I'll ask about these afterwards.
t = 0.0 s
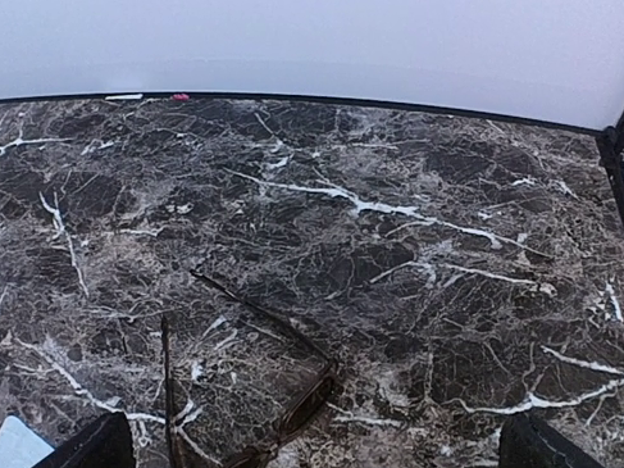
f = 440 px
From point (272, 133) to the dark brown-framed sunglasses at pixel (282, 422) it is 301 millimeters.
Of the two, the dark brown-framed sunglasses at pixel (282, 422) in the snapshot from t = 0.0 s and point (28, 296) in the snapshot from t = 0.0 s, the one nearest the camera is the dark brown-framed sunglasses at pixel (282, 422) in the snapshot from t = 0.0 s.
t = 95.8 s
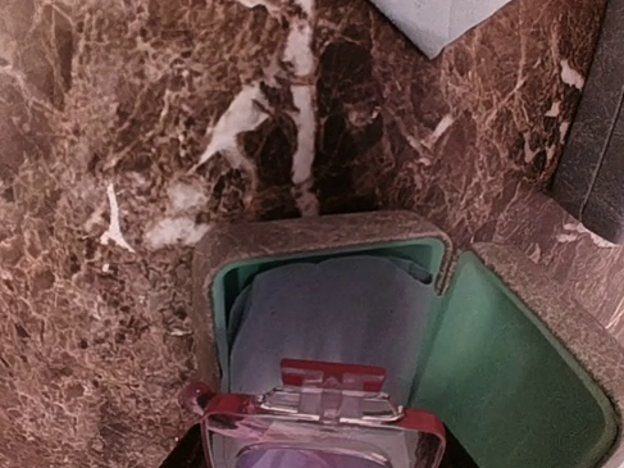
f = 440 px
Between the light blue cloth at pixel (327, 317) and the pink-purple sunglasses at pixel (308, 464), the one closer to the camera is the pink-purple sunglasses.
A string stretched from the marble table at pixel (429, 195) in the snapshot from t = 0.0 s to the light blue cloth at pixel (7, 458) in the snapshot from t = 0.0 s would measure 457 millimeters.
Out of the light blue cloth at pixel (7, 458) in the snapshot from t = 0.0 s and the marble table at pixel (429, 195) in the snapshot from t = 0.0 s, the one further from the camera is the marble table.
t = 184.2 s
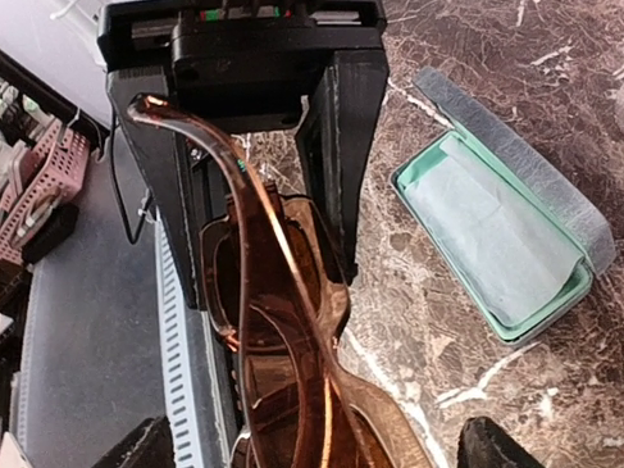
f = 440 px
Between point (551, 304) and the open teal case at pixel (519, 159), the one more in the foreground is the open teal case at pixel (519, 159).
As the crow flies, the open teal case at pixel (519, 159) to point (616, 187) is 103 millimeters.
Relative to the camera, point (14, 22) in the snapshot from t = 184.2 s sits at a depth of 566 millimeters.
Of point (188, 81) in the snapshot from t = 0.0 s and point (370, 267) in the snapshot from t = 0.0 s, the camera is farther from point (188, 81) in the snapshot from t = 0.0 s.
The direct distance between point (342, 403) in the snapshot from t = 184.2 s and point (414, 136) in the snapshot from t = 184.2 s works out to 294 millimeters.
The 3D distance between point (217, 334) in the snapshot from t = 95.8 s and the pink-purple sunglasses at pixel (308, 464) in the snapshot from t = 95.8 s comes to 39 millimeters.
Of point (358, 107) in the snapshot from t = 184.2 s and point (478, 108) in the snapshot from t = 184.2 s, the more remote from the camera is point (478, 108) in the snapshot from t = 184.2 s.
